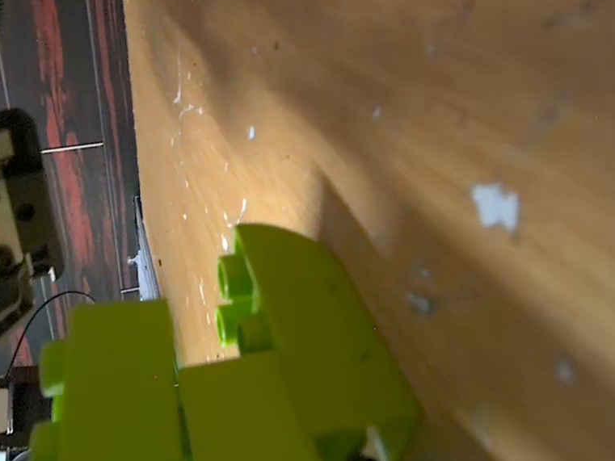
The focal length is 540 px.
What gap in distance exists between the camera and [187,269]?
1.017ft

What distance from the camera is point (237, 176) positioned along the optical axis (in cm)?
18.0

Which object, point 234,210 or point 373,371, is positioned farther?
point 234,210

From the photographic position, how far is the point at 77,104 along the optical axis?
0.64 metres

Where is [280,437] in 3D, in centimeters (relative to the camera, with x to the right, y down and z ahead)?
(-0.5, 2.9, 8.7)

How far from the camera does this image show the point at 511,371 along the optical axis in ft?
0.24

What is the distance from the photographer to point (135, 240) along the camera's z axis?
77.7 centimetres

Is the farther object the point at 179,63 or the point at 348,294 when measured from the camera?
the point at 179,63

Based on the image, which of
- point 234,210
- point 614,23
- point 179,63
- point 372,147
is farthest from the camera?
point 179,63

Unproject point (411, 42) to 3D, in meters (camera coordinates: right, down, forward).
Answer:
(0.013, -0.025, 0.080)

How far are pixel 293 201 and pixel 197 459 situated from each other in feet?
0.22

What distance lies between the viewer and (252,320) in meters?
0.11

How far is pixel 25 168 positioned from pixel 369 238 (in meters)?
0.14

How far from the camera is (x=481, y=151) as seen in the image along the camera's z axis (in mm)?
72

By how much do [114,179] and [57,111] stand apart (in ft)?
0.40

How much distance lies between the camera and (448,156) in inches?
3.04

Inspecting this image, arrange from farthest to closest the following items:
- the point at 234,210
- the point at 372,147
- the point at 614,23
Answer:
the point at 234,210 → the point at 372,147 → the point at 614,23

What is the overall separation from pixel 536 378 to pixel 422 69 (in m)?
0.04

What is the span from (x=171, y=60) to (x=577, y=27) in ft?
0.77

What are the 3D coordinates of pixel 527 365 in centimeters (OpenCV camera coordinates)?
(2.3, 1.4, 7.1)

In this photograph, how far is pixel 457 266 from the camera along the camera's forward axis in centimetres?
8.0

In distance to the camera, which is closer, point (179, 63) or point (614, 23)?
point (614, 23)
